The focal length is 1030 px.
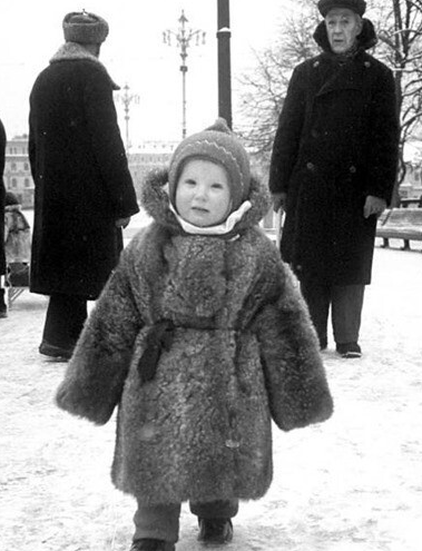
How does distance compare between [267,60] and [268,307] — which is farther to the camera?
[267,60]

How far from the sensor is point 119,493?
11.0ft

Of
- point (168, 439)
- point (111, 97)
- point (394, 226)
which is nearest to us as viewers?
point (168, 439)

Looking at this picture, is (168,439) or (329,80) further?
(329,80)

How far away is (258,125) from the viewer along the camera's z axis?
1445 inches

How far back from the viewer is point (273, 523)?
3.06 m

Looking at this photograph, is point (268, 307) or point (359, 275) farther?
point (359, 275)

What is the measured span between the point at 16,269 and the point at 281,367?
6115 millimetres

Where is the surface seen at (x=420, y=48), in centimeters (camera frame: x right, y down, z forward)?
(596, -646, 2943)

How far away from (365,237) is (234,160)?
3333mm

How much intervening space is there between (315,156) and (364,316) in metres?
2.30

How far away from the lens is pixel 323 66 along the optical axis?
5.93 m

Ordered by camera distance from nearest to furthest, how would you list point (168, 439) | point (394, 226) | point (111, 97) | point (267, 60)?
point (168, 439)
point (111, 97)
point (394, 226)
point (267, 60)

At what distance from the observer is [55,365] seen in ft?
19.2

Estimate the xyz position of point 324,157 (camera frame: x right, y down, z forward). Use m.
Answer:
(0.65, -0.67, 5.87)

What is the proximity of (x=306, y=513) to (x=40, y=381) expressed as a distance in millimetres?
2521

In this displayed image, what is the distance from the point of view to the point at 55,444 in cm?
401

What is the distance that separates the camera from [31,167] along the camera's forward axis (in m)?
5.87

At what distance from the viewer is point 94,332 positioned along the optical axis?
270cm

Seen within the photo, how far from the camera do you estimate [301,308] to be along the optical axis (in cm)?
272

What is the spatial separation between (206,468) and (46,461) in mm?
1330

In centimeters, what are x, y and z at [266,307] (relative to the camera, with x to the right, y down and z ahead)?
(15, 8, 270)

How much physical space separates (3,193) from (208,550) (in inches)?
215
